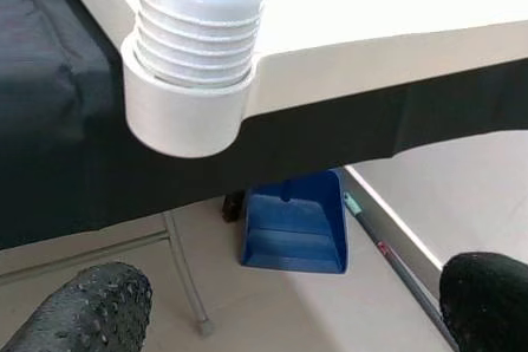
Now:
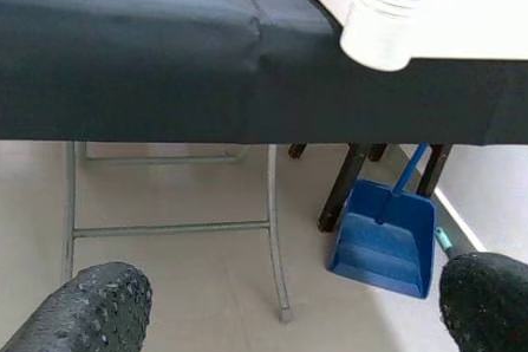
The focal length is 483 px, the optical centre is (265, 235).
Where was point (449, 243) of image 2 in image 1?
[358, 208]
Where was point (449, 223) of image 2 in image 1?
[355, 187]
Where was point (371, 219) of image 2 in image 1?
[277, 197]
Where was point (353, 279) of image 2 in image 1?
[270, 268]
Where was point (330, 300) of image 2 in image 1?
[249, 298]
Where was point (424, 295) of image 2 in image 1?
[343, 269]
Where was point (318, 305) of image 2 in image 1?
[238, 307]
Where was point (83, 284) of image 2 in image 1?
on the gripper
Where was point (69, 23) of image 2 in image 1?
out of view
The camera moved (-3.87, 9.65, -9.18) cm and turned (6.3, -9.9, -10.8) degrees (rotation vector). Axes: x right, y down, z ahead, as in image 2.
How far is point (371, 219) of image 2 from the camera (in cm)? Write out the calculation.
In image 1: (277, 197)
Lens distortion: small
With the camera's turn undone = (277, 197) rotated by (-6.3, 9.9, 10.8) degrees = (363, 261)
Disparity in y = 261 − 219 = 42 px
Pixels from centre = 261 − 235 = 26 px
Depth = (focal length × move down − pixels from centre × move ahead) ÷ disparity = (483 × 9.65 − 26 × (-9.18)) ÷ 42 = (4660.95 − (-238.68)) ÷ 42 = 4899.63 ÷ 42 = 116.7 cm
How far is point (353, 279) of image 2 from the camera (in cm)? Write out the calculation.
In image 1: (270, 268)
Lens distortion: small
With the camera's turn undone = (270, 268) rotated by (-6.3, 9.9, 10.8) degrees = (343, 331)
Disparity in y = 331 − 279 = 52 px
Pixels from centre = 331 − 235 = 96 px
Depth = (focal length × move down − pixels from centre × move ahead) ÷ disparity = (483 × 9.65 − 96 × (-9.18)) ÷ 52 = (4660.95 − (-881.28)) ÷ 52 = 5542.23 ÷ 52 = 106.6 cm
